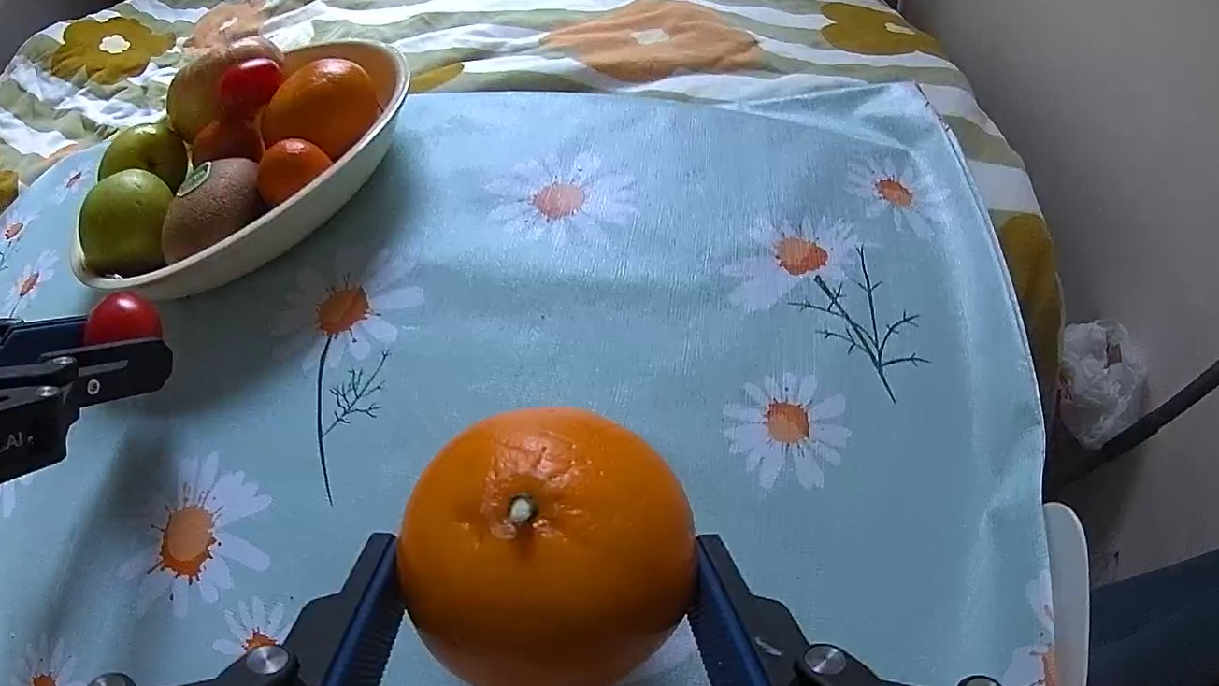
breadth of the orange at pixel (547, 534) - 6 centimeters
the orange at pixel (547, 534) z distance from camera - 9 centimeters
